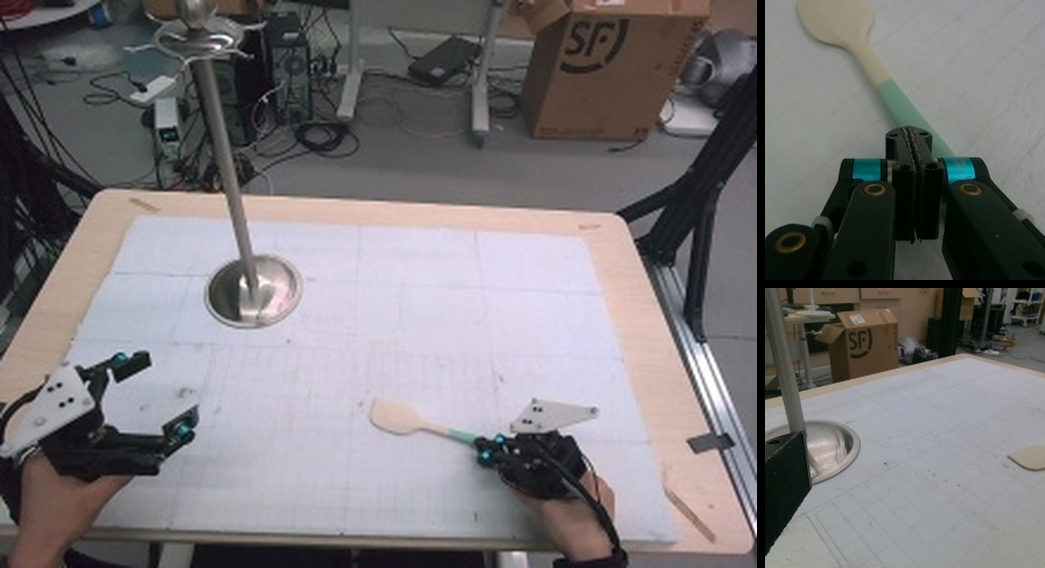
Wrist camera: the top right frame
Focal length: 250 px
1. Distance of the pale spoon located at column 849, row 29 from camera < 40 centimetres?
Yes.
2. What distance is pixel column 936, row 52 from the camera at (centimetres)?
About 14.3 centimetres.
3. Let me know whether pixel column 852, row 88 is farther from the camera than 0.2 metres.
No.
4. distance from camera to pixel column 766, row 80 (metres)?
About 0.136 metres.
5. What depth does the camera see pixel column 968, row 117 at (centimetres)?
About 12.4 centimetres.
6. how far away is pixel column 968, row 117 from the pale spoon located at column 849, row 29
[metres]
About 0.091 metres.
